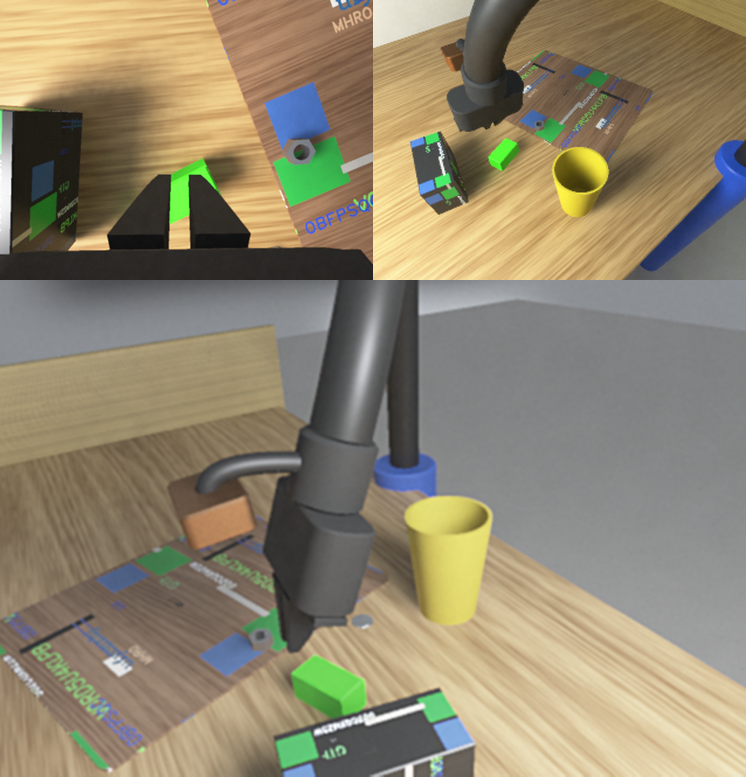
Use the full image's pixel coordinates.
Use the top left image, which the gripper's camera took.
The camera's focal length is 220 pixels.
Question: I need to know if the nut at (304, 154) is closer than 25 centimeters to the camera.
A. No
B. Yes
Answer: B.

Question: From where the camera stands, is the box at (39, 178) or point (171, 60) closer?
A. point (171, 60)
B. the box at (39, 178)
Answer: B.

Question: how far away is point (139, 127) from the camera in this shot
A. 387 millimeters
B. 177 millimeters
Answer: B.

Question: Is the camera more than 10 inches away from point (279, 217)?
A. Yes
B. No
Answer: B.

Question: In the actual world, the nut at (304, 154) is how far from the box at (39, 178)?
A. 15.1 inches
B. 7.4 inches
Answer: B.

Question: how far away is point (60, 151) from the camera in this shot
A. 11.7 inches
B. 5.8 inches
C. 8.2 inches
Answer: B.

